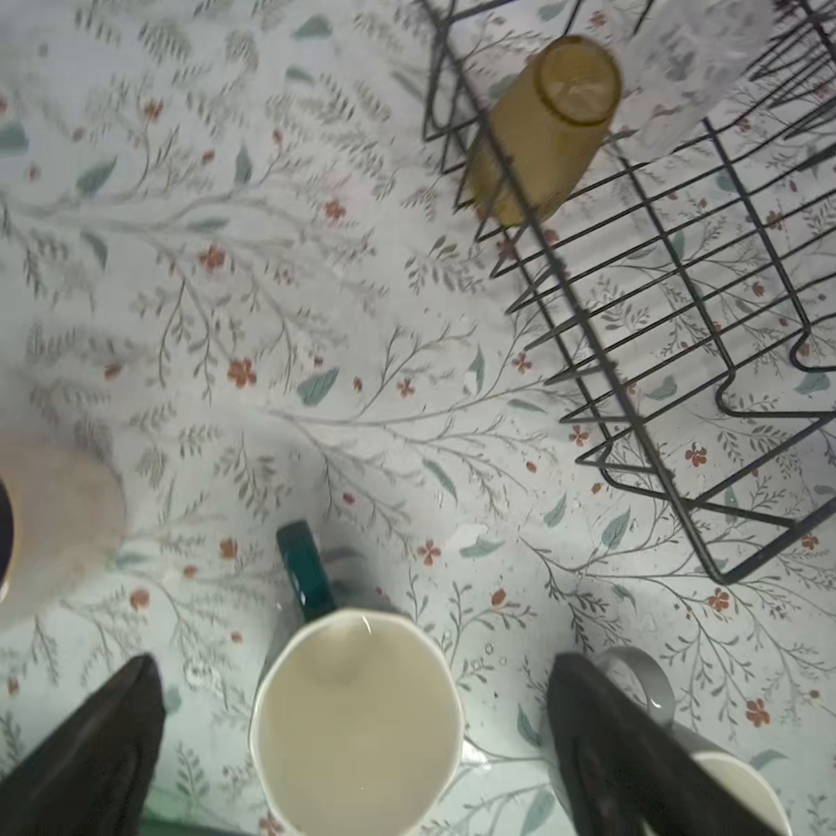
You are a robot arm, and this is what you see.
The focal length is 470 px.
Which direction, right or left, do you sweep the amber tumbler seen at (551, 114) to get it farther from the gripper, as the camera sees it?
Right.
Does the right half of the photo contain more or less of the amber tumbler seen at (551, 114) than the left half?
More.
